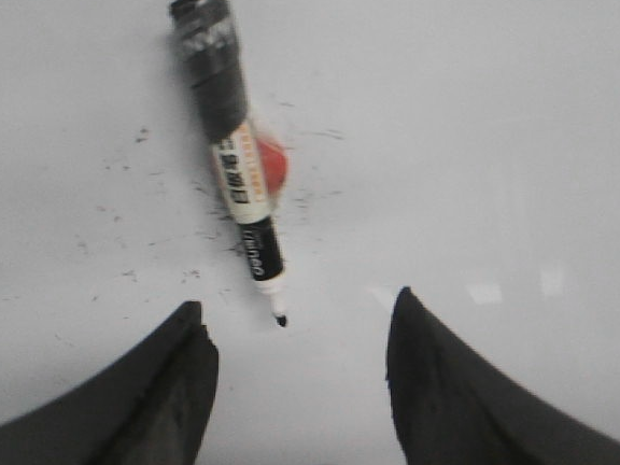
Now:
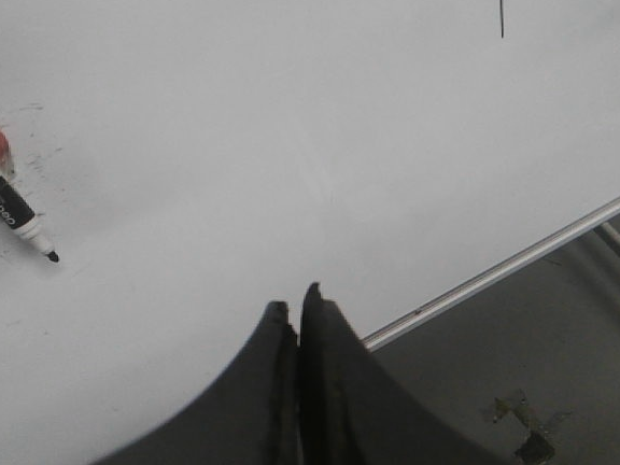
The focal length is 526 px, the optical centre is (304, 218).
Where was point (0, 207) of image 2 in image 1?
[254, 252]
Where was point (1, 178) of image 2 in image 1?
[269, 218]
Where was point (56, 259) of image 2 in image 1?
[284, 324]
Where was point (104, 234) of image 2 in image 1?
[341, 303]
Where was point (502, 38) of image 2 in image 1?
out of view
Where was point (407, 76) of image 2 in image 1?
out of view
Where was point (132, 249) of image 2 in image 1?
[363, 330]
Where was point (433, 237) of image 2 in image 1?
out of view
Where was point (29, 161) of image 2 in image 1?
[297, 197]
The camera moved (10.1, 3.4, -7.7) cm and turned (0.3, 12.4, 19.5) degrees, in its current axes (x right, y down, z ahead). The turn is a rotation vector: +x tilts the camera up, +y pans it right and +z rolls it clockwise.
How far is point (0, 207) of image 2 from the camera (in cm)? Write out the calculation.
Match in image 1: (254, 252)
Lens distortion: small
Corrected for the turn = (254, 252) rotated by (-0.3, -12.4, -19.5) degrees = (153, 291)
Parallax in x = 153 - 0 = 153 px
Pixels from centre = 153 - 304 = -151 px
Depth = (focal length · move right - pixels from centre · move ahead) / parallax = (526 · 10.1 - (-151) · (-7.7)) / 153 = (5312.6 - 1162.7) / 153 = 4149.9 / 153 = 27.1 cm
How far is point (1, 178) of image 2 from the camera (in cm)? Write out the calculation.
Match in image 1: (269, 218)
Lens distortion: small
Corrected for the turn = (269, 218) rotated by (-0.3, -12.4, -19.5) degrees = (156, 253)
Parallax in x = 156 - 1 = 155 px
Pixels from centre = 156 - 304 = -148 px
Depth = (focal length · move right - pixels from centre · move ahead) / parallax = (526 · 10.1 - (-148) · (-7.7)) / 155 = (5312.6 - 1139.6) / 155 = 4173 / 155 = 26.9 cm
